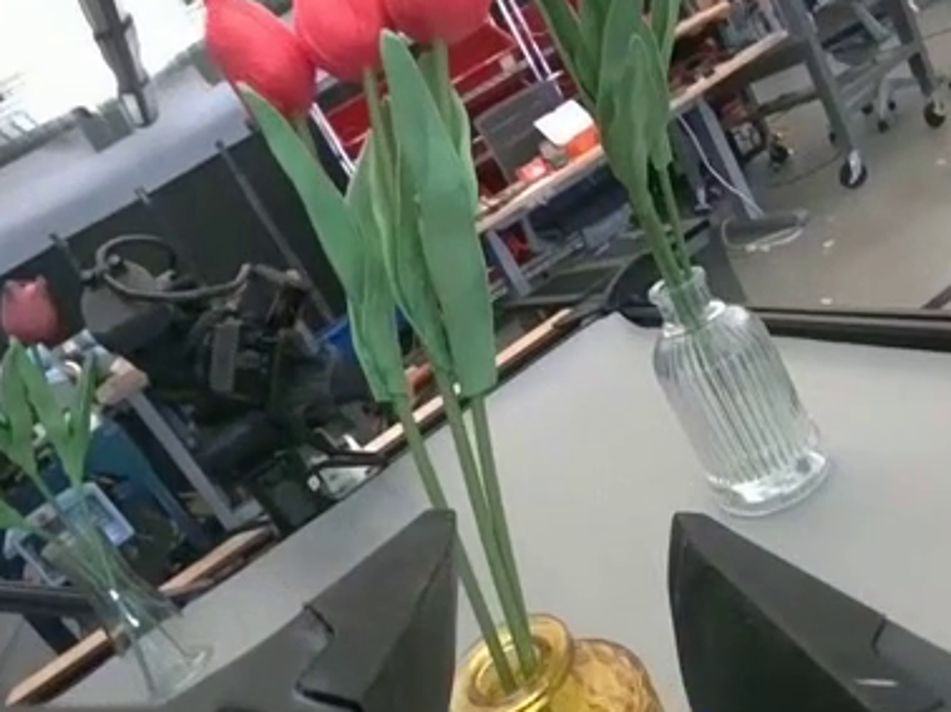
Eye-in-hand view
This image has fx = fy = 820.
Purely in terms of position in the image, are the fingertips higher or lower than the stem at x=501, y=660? higher
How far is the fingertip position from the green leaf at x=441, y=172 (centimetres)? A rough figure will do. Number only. 15
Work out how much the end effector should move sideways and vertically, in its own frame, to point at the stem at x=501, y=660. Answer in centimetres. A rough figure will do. left: 1, down: 11
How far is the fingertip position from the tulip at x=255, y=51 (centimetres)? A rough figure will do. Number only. 21
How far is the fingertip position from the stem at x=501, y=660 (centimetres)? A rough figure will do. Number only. 16
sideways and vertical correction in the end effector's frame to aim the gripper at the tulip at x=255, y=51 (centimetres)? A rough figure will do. left: 9, up: 7
